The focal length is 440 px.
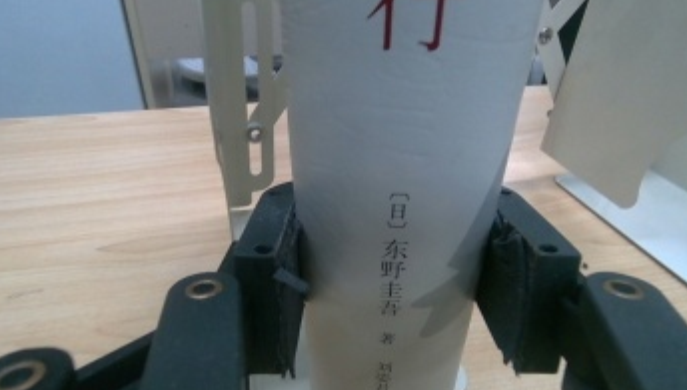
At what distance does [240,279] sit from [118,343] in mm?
140

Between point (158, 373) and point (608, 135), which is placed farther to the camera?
point (608, 135)

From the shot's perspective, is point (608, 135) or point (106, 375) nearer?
point (106, 375)

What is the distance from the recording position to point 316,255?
8.4 cm

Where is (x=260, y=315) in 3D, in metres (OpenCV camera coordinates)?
(-0.014, 0.021, 0.074)

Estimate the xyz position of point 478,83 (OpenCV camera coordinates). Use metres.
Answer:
(0.020, -0.016, 0.064)

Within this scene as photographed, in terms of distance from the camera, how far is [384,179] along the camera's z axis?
0.229 feet

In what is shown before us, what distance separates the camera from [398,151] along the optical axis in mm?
67

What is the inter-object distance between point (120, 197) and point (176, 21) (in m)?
1.129

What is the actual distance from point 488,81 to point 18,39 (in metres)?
1.450

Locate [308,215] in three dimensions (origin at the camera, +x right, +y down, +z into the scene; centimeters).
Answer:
(-0.7, 0.4, 8.1)

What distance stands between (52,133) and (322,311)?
12.97 inches

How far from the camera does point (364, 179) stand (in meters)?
0.070

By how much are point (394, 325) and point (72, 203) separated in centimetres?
24.5

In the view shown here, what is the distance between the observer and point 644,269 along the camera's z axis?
237mm

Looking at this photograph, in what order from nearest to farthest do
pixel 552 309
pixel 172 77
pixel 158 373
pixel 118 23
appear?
pixel 158 373 → pixel 552 309 → pixel 118 23 → pixel 172 77

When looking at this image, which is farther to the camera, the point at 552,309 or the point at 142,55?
the point at 142,55

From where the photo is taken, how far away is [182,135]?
0.333 metres

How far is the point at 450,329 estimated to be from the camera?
0.088m

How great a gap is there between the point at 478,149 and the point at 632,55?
0.709 feet

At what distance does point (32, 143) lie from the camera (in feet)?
1.022

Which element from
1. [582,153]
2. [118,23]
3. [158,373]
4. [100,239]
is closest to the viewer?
[158,373]

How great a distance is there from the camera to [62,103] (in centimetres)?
125.2
